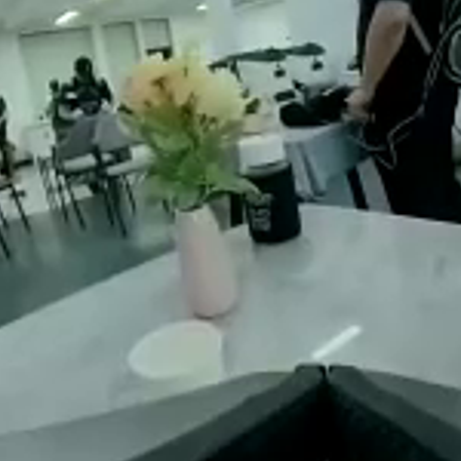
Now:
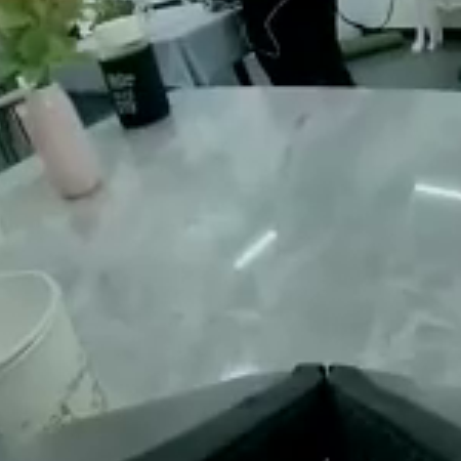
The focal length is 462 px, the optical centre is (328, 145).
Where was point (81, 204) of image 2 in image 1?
[214, 324]
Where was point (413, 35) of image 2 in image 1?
out of view
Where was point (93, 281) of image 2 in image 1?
hidden
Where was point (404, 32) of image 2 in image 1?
out of view
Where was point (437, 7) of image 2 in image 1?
out of view
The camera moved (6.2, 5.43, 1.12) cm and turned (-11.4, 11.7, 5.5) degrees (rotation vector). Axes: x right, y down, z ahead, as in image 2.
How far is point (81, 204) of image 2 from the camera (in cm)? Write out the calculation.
Same point in image 1: (214, 324)
Lens distortion: too large to triangulate
Depth ≈ 46.9 cm
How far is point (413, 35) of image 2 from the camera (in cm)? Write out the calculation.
Same point in image 1: out of view, so can't triangulate
Depth ≈ 352.8 cm
